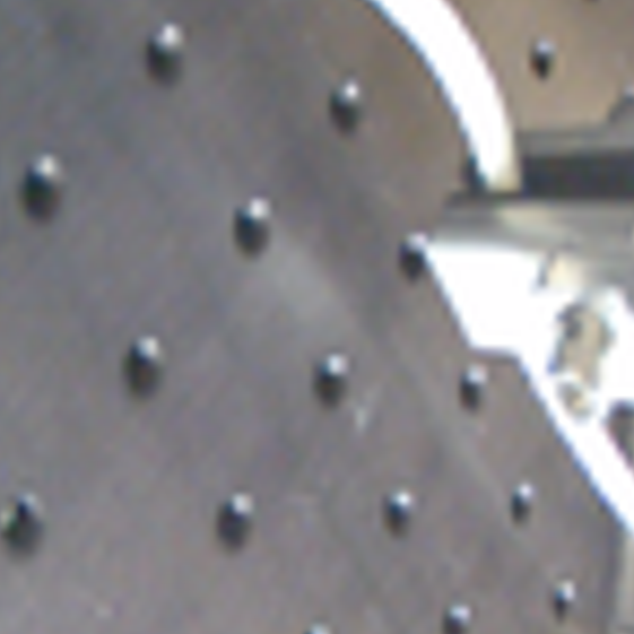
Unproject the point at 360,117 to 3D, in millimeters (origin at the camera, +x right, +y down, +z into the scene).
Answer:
(7, -26, 154)

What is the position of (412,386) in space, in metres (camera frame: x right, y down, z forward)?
(0.017, 0.009, 0.163)

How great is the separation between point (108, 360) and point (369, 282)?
0.162ft

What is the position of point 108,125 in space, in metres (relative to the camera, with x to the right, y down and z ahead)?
(-0.030, -0.020, 0.126)

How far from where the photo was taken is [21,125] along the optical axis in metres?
0.118

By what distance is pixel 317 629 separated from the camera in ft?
0.500

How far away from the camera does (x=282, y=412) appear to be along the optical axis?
0.146 metres

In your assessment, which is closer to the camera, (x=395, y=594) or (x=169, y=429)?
(x=169, y=429)

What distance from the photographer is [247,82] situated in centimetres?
14.0

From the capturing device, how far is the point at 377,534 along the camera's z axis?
15.9 cm

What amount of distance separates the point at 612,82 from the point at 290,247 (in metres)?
0.097

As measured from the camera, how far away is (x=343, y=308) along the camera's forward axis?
15.3cm

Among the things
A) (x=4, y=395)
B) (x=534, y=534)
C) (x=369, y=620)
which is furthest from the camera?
(x=534, y=534)

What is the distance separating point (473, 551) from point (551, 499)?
2.5 centimetres

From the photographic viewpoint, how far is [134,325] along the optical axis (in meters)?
0.129

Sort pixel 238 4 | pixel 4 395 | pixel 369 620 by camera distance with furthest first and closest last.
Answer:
pixel 369 620 > pixel 238 4 > pixel 4 395

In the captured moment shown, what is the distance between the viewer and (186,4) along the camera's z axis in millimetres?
133

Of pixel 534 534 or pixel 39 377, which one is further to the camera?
pixel 534 534

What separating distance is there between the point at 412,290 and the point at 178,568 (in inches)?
2.24

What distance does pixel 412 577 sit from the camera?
165 millimetres

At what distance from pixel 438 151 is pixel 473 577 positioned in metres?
0.062

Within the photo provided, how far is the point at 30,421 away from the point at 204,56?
4.8 centimetres

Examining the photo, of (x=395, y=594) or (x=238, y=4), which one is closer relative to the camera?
(x=238, y=4)
